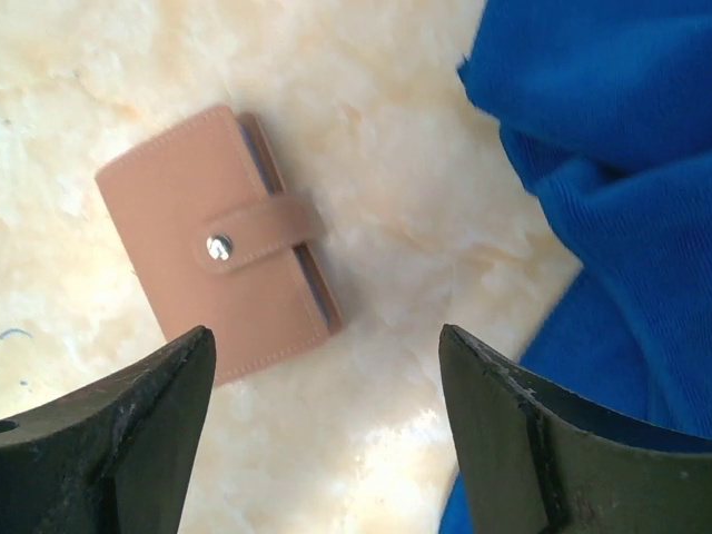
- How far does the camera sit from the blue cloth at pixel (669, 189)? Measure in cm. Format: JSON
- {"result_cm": 14.7}
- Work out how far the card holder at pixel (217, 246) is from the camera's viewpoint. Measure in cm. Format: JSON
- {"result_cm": 18.8}
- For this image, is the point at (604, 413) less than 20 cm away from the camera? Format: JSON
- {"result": true}
